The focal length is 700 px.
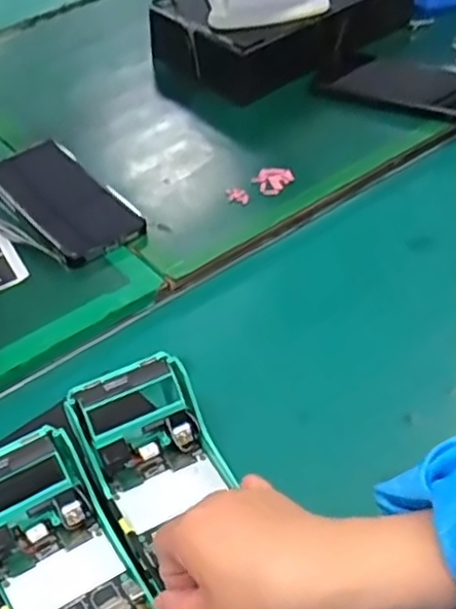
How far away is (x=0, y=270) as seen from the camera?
22.95 inches

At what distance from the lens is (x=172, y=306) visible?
61.3cm

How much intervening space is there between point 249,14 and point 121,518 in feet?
1.753

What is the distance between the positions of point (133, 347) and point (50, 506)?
0.237m

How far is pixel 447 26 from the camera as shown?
842 mm

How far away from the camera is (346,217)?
25.08 inches

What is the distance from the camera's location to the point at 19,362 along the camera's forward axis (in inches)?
19.98

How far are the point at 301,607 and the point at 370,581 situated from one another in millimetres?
32

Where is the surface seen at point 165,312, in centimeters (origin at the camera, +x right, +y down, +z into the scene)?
(-5.4, 0.9, 61.3)

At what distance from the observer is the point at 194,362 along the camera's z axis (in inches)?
24.04

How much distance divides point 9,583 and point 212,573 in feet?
0.473

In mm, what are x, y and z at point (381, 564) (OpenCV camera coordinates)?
(66, 111, 293)

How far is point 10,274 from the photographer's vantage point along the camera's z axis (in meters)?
0.581

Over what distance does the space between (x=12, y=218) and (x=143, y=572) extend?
379 millimetres

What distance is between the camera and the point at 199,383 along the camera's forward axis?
61.2cm

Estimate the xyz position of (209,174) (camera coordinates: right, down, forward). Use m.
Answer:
(-0.023, -0.134, 0.791)

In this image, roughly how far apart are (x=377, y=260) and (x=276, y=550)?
1.170 feet

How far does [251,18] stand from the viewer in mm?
749
